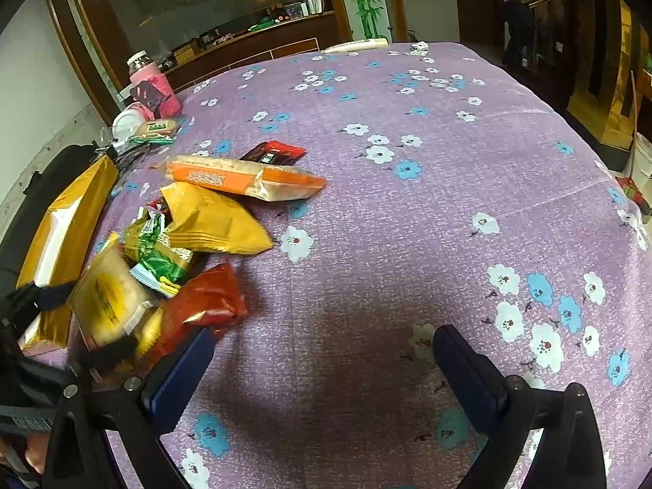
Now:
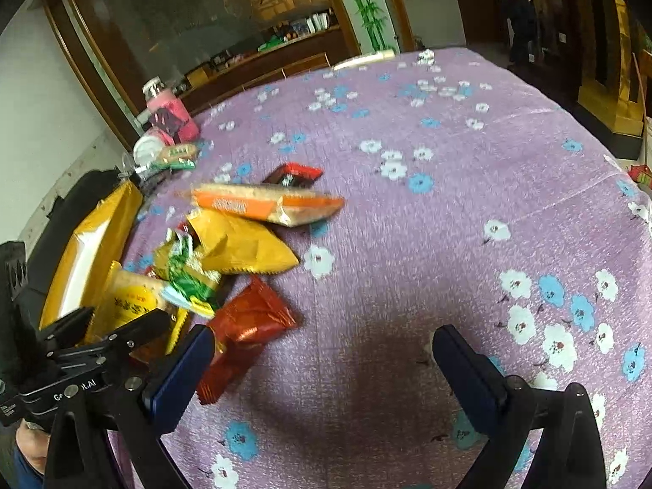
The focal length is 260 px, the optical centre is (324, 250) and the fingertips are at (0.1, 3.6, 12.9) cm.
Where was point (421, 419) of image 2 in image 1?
[404, 417]
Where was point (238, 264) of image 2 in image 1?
[209, 242]
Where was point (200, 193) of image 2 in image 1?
[176, 164]
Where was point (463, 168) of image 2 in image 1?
[452, 158]
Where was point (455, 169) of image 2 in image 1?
[443, 158]
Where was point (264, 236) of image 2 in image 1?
[238, 214]
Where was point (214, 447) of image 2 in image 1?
[183, 440]
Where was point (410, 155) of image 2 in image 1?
[398, 141]
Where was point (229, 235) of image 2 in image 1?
[202, 210]
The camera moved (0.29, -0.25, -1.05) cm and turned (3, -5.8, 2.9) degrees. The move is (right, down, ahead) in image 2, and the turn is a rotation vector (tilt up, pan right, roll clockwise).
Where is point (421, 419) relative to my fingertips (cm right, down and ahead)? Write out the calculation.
Match in image 1: (404, 417)
Lens distortion: too large to triangulate
Depth ≈ 9.6 cm
Right of the camera ≈ 4.5 cm
Down from the camera ≈ 7.9 cm
From the fingertips = (right, down, depth) − fingertips = (4.5, 7.9, 9.6) − (0.1, 3.6, 12.9) = (4.4, 4.3, -3.3) cm
Would closing now pinch that exact spot? no
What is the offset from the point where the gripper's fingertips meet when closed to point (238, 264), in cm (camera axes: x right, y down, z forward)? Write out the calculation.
Match in image 1: (209, 242)
Lens distortion: small
Without the rotation = (209, 242) rotated by (-3, 5.8, -2.9) degrees = (239, 261)
Shift in y = 261 − 264 = -3 px, too small to triangulate
Depth ≈ 16.0 cm
Right of the camera ≈ -5.5 cm
Down from the camera ≈ 0.9 cm
From the fingertips = (right, down, depth) − fingertips = (-5.5, 0.9, 16.0) − (0.1, 3.6, 12.9) = (-5.6, -2.7, 3.1) cm
Would closing now pinch that exact spot? no
